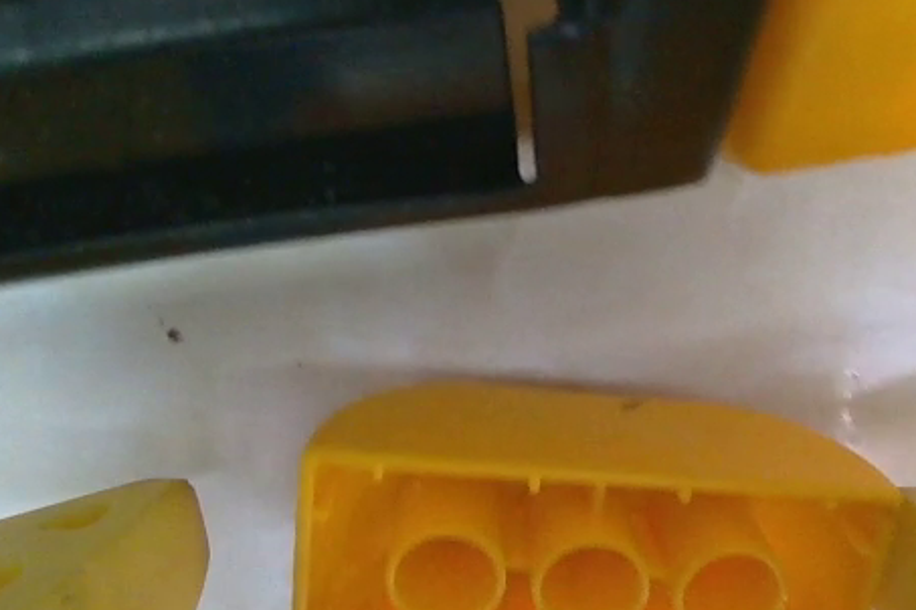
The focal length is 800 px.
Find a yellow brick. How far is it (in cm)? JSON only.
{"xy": [585, 570], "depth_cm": 8.9}
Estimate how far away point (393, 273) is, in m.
0.099
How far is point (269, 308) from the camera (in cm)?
9.9
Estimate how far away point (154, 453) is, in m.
0.103
